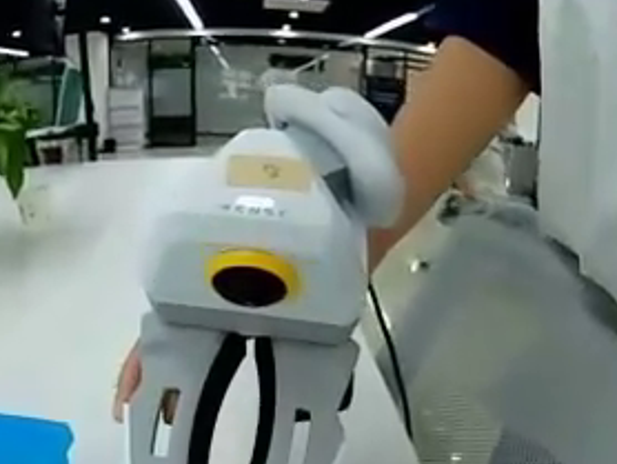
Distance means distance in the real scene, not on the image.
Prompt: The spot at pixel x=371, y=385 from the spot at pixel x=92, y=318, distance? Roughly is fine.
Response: about 0.30m

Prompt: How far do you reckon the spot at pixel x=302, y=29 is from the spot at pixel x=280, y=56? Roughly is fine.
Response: about 0.47m

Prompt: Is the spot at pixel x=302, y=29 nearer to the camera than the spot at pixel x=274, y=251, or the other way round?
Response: the spot at pixel x=274, y=251

